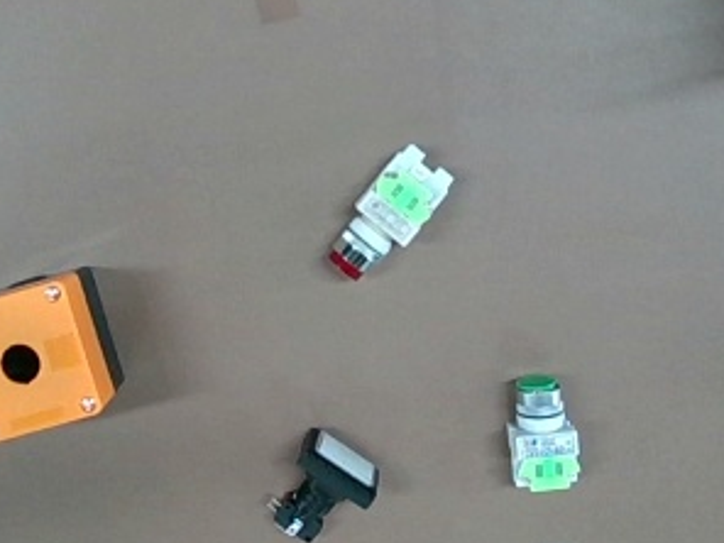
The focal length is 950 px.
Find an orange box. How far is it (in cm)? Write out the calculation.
Pixel: (33, 350)
Opposite edges: (13, 287), (54, 426)
Apparent span = √((54 - 13)² + (426 - 287)²) = 145 px
Real span ≈ 7.9 cm
Distance from the camera = focal length × real span / apparent span = 950 × 7.9 / 145 = 51.8 cm
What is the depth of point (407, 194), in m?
0.54
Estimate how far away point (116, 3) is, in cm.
55.8
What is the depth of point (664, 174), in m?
0.57
